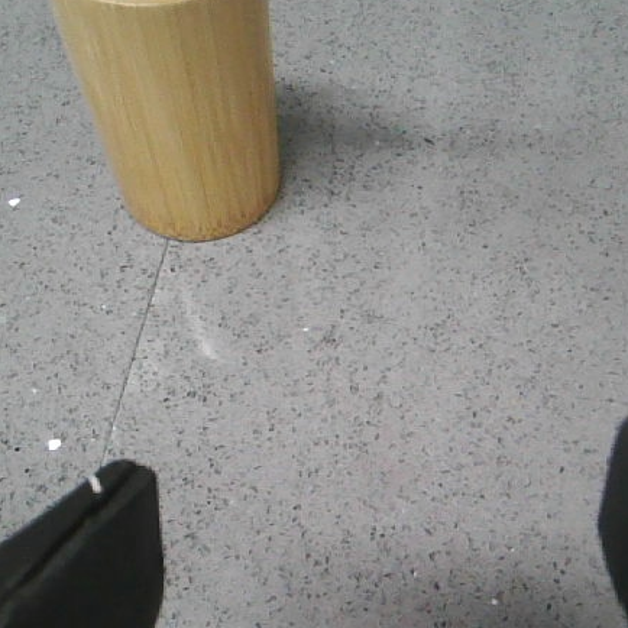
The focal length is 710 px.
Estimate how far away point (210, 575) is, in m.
0.27
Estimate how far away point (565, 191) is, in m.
0.37
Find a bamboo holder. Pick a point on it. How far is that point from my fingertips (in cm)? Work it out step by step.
Where the fingertips would meet: pixel (381, 505), depth ≈ 11.7 cm
Bamboo holder: pixel (170, 55), depth ≈ 25.5 cm
Ahead = object depth - fingertip depth = 25.5 - 11.7 = 13.8 cm
Right of the fingertips ≈ -7.2 cm
Down from the fingertips ≈ -12.2 cm
Total distance = √(ahead² + right² + down²) = √(13.8² + (-7.2)² + (-12.2)²) = 19.8 cm
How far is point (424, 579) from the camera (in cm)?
26.9
